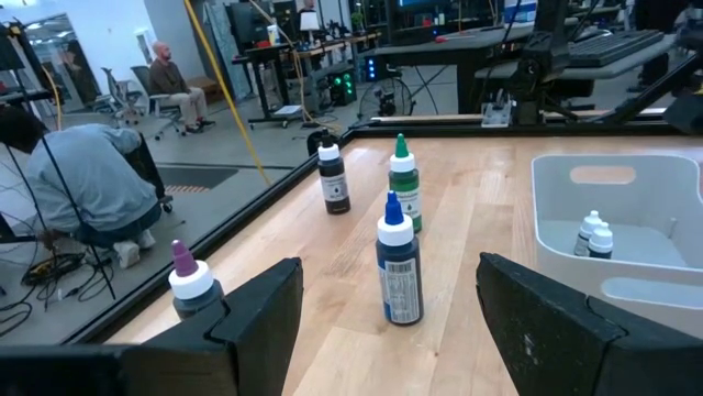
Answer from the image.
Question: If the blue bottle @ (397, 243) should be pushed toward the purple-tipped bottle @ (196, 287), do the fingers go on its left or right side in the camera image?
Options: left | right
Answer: right

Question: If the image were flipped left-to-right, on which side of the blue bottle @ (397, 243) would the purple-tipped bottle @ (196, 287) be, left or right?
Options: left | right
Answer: right

